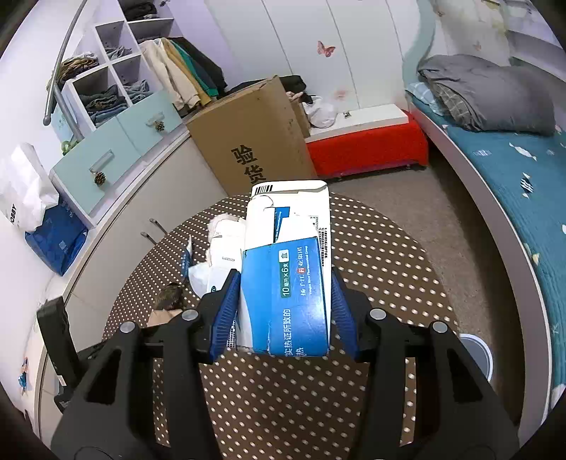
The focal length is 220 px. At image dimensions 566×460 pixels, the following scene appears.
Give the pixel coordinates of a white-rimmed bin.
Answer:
(478,354)

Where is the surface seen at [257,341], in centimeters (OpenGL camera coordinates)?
(-1.3, -5.9, -9.2)

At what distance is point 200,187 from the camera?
1026 mm

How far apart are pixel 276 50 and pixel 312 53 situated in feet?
0.785

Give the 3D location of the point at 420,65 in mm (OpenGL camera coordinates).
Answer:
(905, 1017, -969)

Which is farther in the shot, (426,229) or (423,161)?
(423,161)

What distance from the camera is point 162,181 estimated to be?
803 mm

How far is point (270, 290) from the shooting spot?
104mm

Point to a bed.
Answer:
(513, 159)

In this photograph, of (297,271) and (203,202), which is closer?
(297,271)

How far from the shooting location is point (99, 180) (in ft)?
1.888

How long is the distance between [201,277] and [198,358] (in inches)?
7.97

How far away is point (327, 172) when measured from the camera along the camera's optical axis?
1395 mm

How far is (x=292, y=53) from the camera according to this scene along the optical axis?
3.799 feet

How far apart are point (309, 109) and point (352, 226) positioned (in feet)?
3.936

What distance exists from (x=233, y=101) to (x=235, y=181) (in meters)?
0.441

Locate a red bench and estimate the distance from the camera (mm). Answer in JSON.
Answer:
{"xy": [368, 149], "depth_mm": 1226}

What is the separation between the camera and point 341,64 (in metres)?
1.166

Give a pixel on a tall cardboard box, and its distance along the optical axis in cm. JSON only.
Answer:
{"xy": [255, 142], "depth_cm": 94.8}

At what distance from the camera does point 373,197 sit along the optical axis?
4.127 ft

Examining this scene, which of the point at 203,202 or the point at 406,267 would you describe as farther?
the point at 203,202
